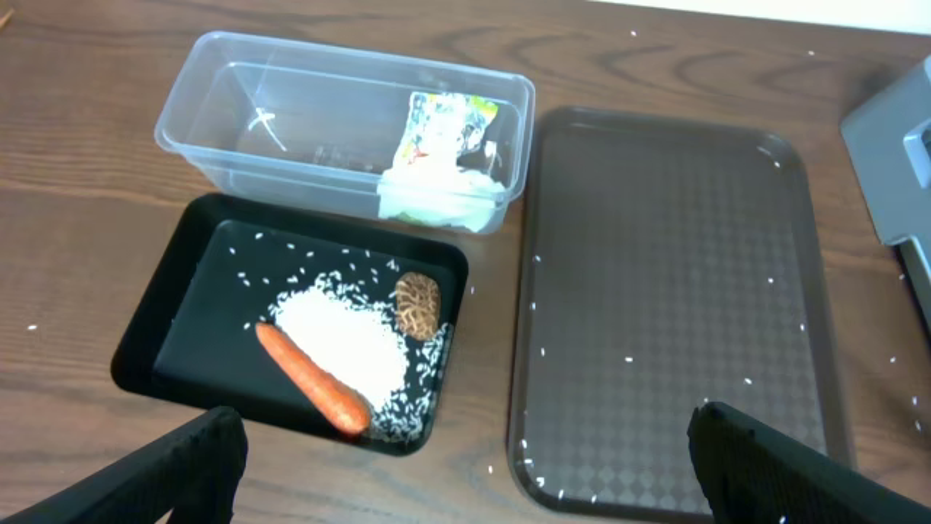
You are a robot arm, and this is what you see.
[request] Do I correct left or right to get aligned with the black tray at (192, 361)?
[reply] left
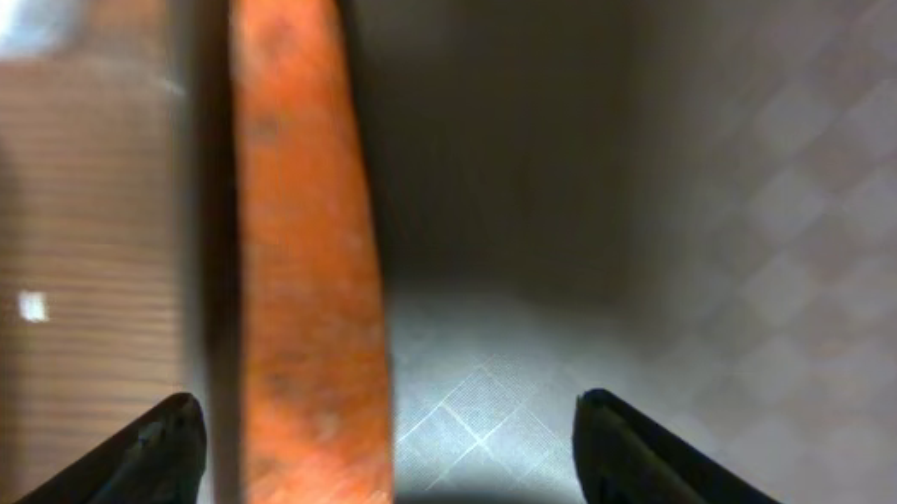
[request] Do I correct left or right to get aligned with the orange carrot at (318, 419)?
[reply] left
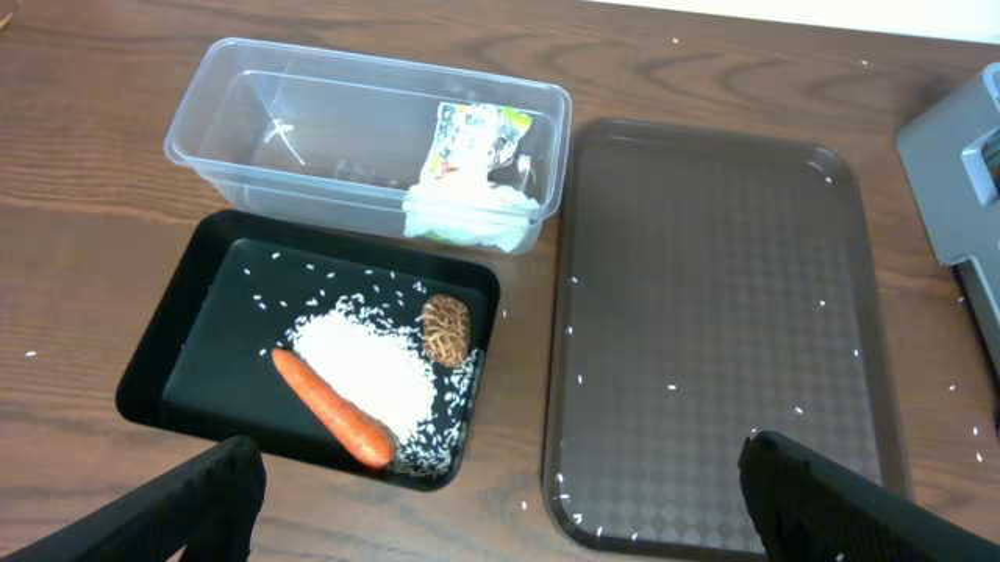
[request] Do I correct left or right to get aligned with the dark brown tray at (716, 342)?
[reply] right
